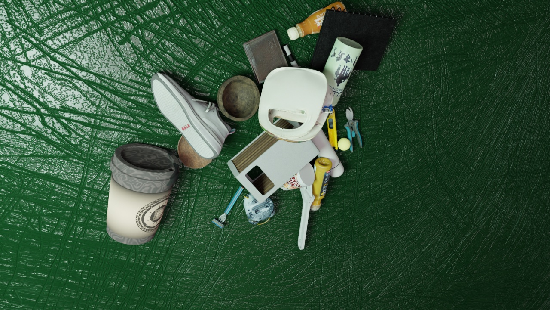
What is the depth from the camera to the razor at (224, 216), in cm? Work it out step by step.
Opposite edges: (243, 187), (214, 223)
Actual size across the view ≈ 14.2 cm
Size in the image = sqrt((243 - 214)^2 + (223 - 187)^2) = 46 px
Focal length ≈ 390 px
Distance from the camera = focal length * actual size / size in the image = 390 * 14.2 / 46 = 120.4 cm
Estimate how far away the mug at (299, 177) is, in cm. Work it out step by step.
Opposite edges: (282, 189), (311, 165)
Actual size across the view ≈ 11.5 cm
Size in the image = sqrt((311 - 282)^2 + (189 - 165)^2) = 38 px
Distance from the camera = focal length * actual size / size in the image = 390 * 11.5 / 38 = 118.0 cm
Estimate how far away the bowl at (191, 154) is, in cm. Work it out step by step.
Opposite edges: (179, 138), (209, 163)
Actual size across the view ≈ 11.0 cm
Size in the image = sqrt((209 - 179)^2 + (163 - 138)^2) = 39 px
Distance from the camera = focal length * actual size / size in the image = 390 * 11.0 / 39 = 110.0 cm
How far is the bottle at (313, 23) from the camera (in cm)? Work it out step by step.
Opposite edges: (290, 39), (343, 4)
Actual size across the view ≈ 17.5 cm
Size in the image = sqrt((343 - 290)^2 + (39 - 4)^2) = 64 px
Distance from the camera = focal length * actual size / size in the image = 390 * 17.5 / 64 = 106.6 cm
